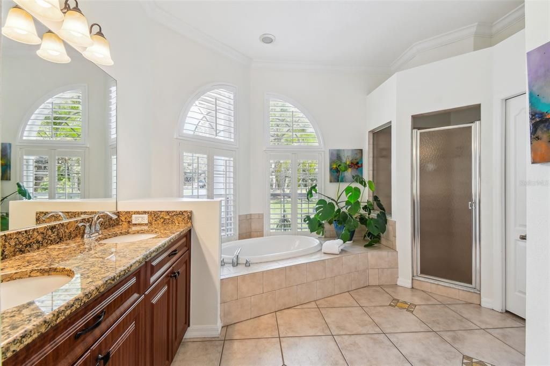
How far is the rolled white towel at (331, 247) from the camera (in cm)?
307.8
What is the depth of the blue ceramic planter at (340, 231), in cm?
353.3
